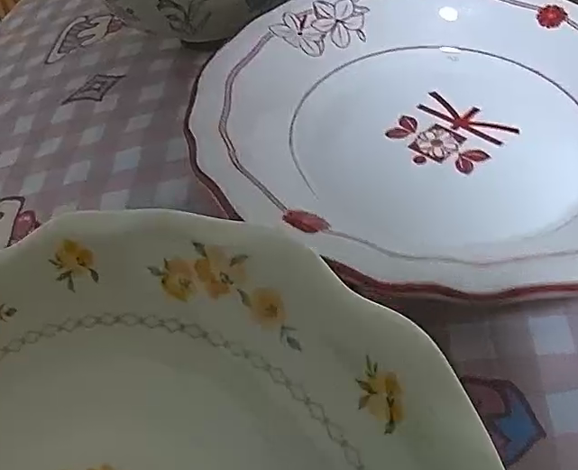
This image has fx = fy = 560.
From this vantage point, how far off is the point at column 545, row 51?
It's roughly 21.1 centimeters from the lens.

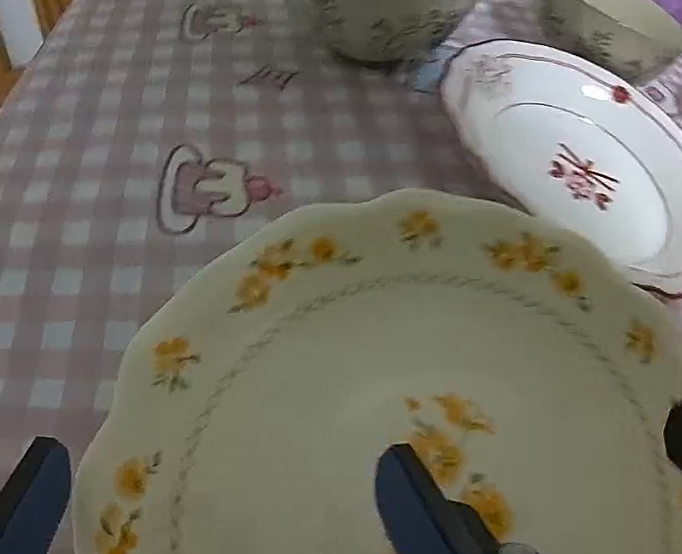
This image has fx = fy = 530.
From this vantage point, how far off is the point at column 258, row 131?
It's roughly 24.9 centimeters from the lens.

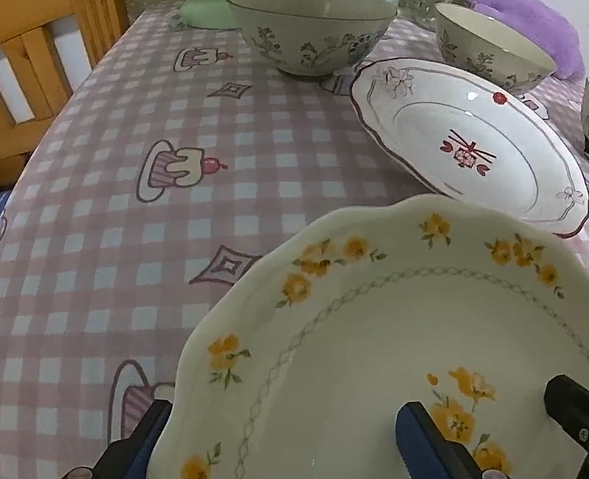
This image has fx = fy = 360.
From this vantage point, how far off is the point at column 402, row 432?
It's roughly 10.0 centimeters from the lens.

